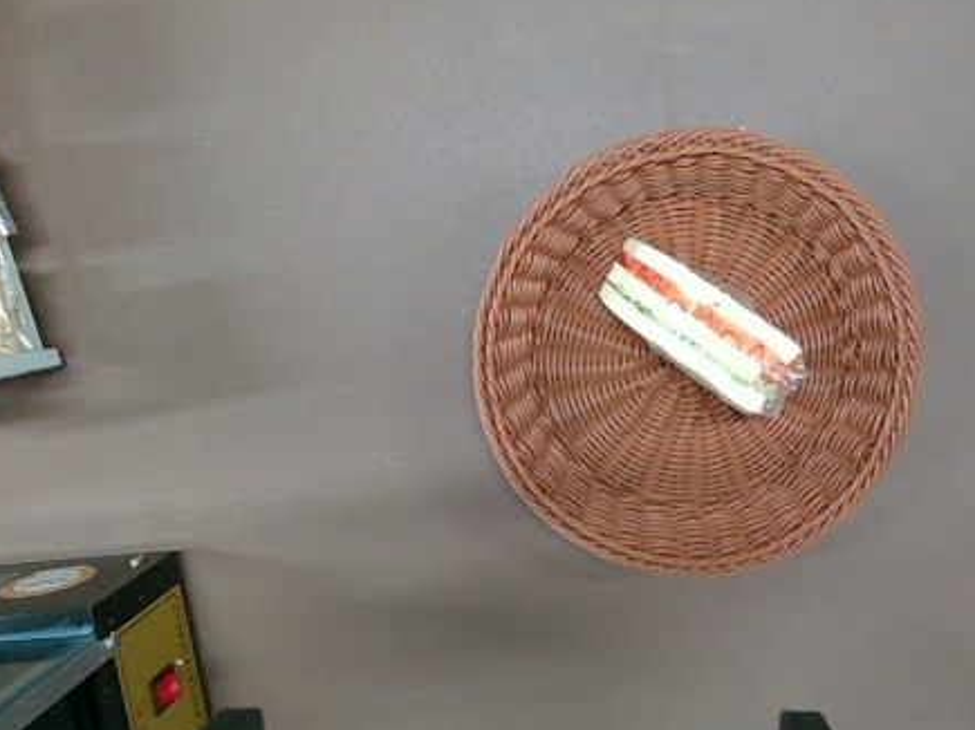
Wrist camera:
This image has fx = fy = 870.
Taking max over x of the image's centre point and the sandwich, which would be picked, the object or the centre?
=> The object
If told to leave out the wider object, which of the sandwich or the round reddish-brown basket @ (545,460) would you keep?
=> The sandwich
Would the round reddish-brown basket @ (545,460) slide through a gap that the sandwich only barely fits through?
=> No
